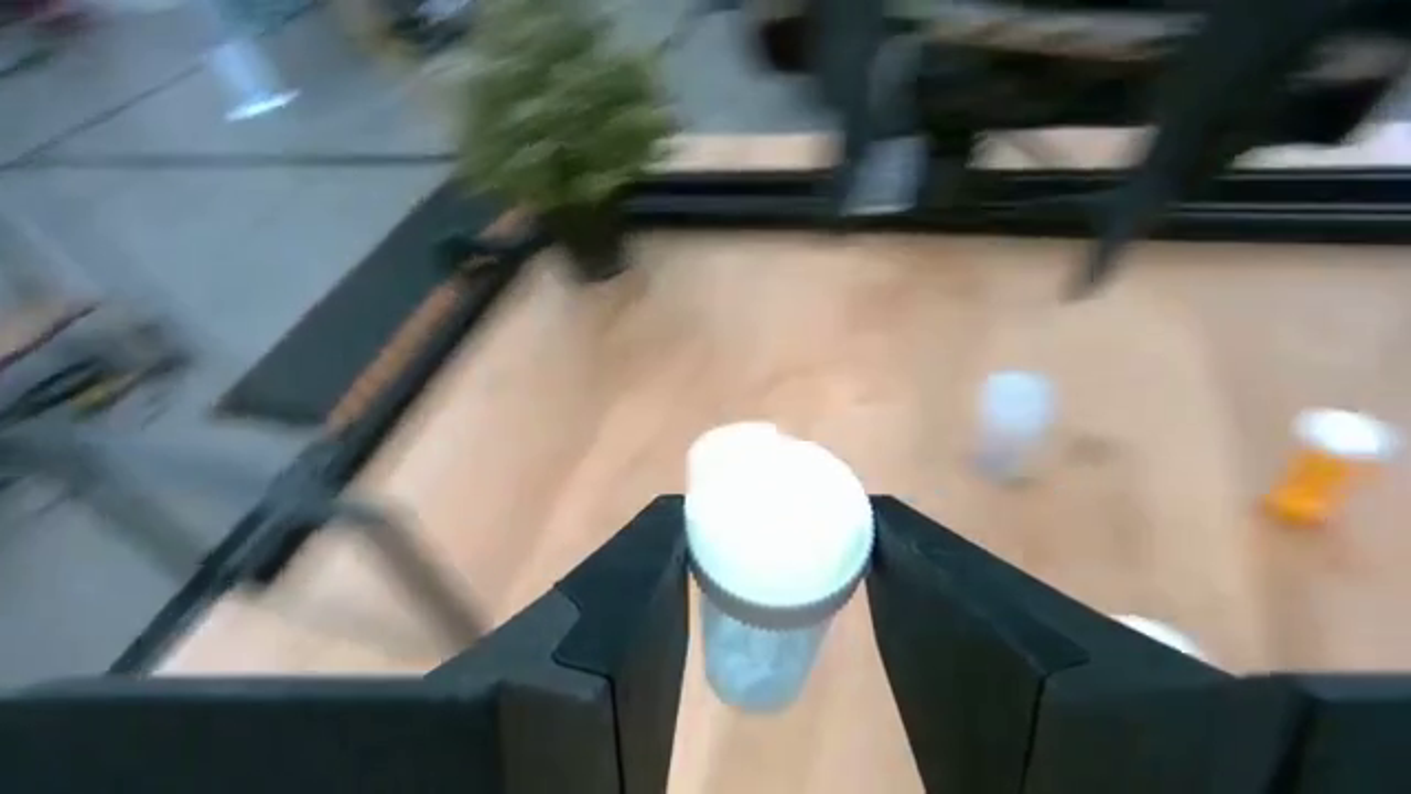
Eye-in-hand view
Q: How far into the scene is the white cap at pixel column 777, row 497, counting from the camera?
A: 9.6 centimetres
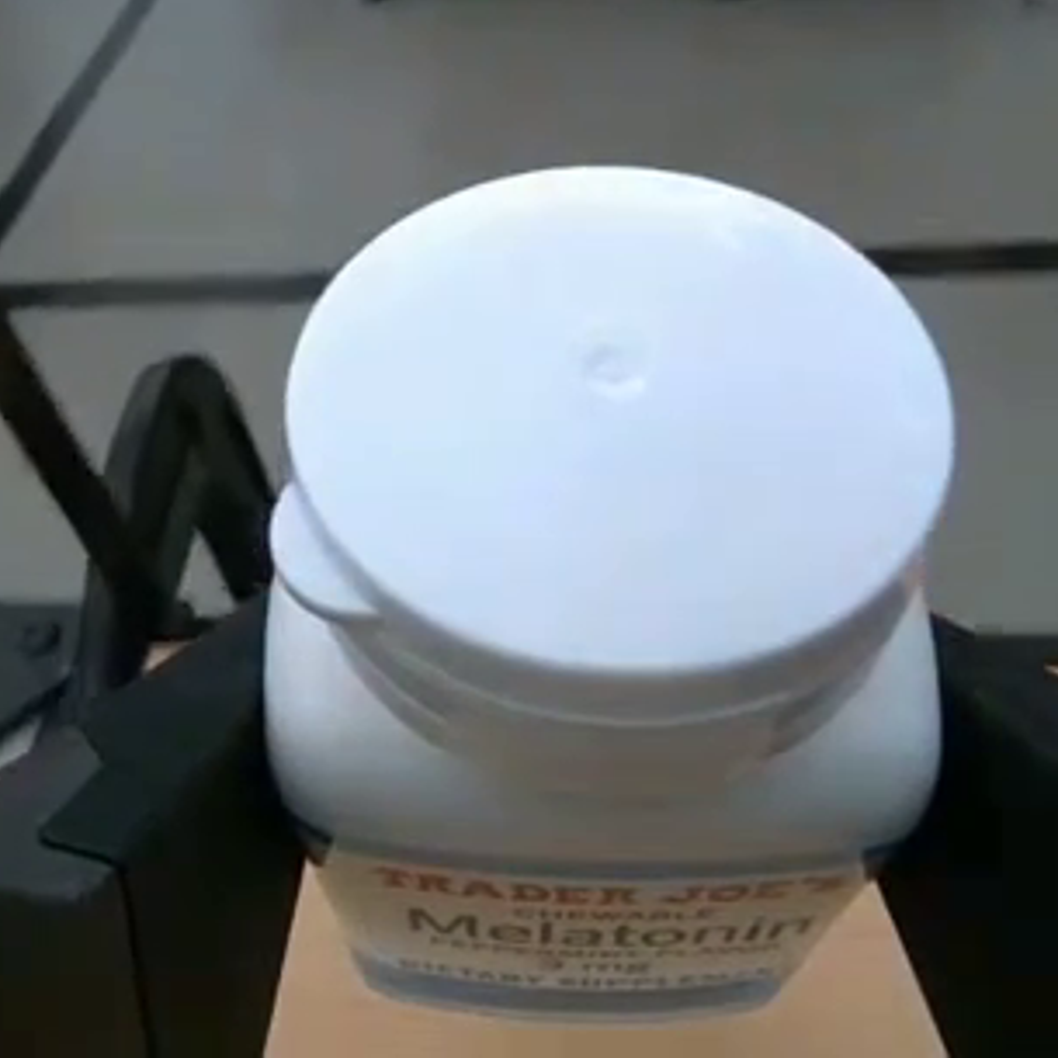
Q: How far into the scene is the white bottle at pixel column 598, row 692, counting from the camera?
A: 6.0 centimetres
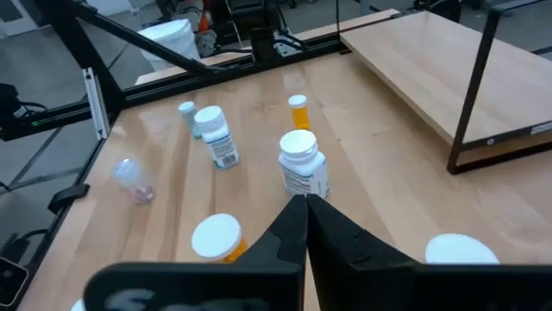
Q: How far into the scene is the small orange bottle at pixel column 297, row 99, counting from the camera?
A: 39.8 centimetres
